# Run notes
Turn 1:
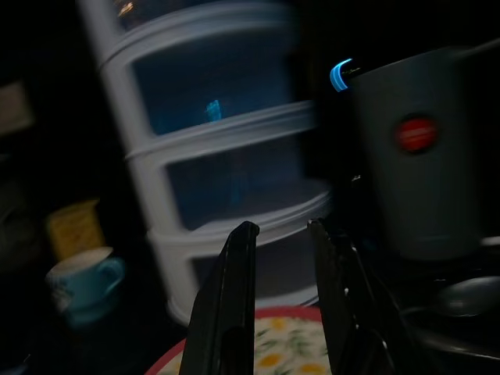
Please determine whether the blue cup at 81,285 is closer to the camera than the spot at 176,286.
No.
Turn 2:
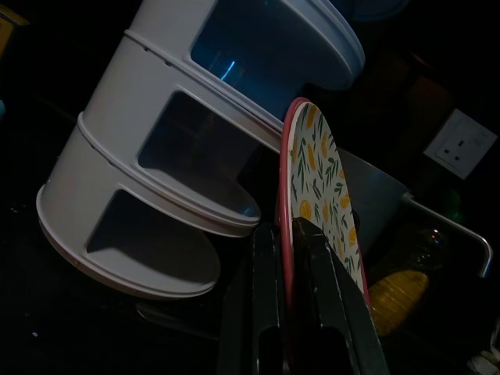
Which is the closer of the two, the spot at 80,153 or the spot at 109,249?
The spot at 80,153.
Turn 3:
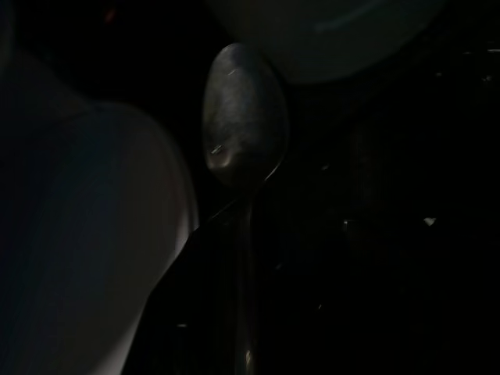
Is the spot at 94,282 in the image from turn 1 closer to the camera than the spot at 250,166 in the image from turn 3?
No.
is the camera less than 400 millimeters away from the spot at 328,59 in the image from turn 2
Yes.
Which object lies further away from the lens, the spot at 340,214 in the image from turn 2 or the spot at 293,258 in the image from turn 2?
The spot at 340,214 in the image from turn 2.
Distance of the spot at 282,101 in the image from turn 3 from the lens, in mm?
About 130 millimeters.
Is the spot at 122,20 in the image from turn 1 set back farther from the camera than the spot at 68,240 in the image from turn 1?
No.
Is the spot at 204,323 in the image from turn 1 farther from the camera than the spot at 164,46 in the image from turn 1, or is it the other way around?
The spot at 164,46 in the image from turn 1.
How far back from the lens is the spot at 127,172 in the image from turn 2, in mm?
About 263 millimeters.
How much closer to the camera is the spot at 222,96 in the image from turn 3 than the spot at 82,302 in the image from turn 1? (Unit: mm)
294 millimeters.
